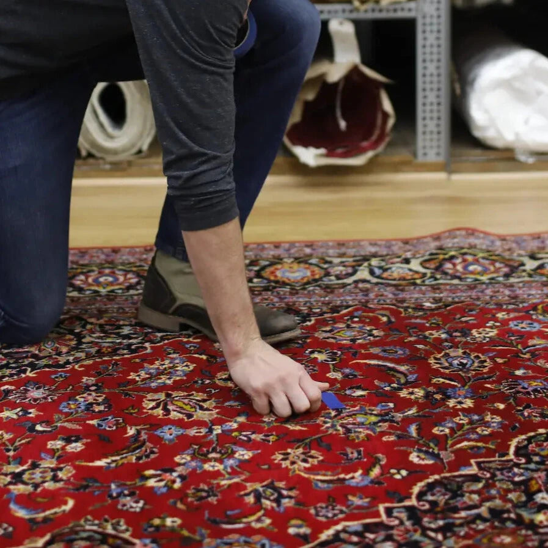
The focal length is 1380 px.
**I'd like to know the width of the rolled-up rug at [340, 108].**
Roughly 0.25 m

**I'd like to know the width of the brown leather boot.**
Roughly 0.12 m

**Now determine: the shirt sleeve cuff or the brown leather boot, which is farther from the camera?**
The brown leather boot

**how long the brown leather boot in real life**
Roughly 0.28 m

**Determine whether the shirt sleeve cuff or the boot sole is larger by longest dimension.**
The boot sole

